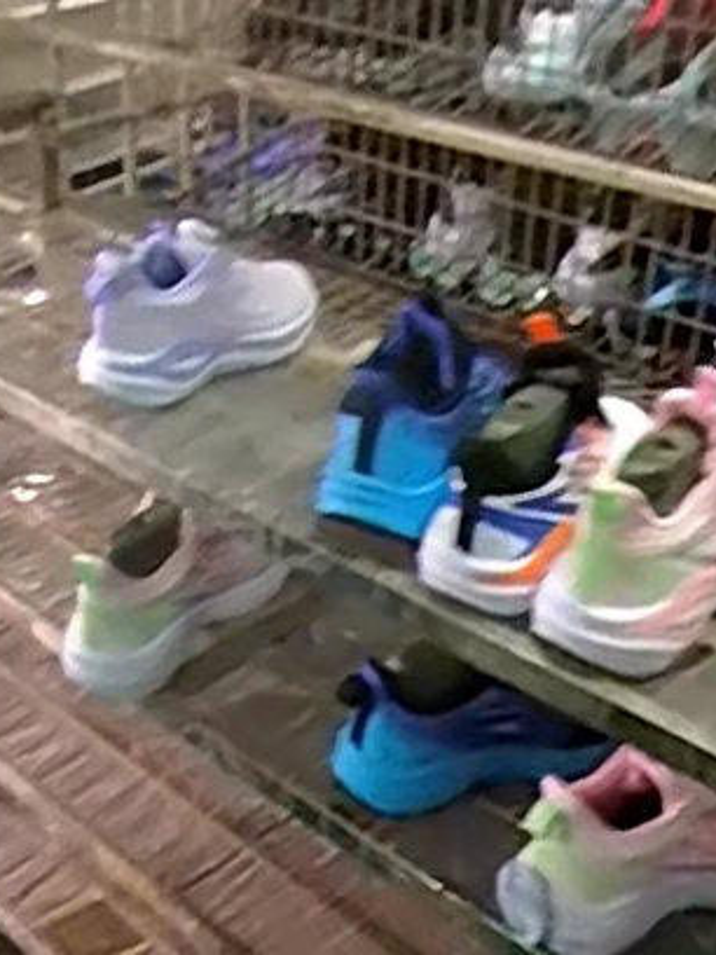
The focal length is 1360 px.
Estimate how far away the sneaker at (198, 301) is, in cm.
111.0
